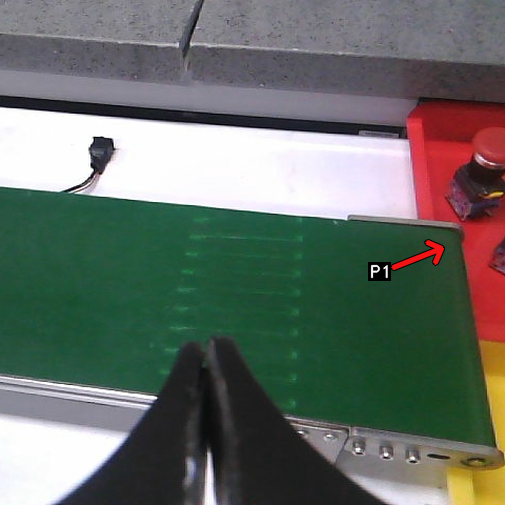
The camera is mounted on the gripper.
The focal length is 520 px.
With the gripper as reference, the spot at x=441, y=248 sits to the right.
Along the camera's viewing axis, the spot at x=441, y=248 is 0.350 m out.
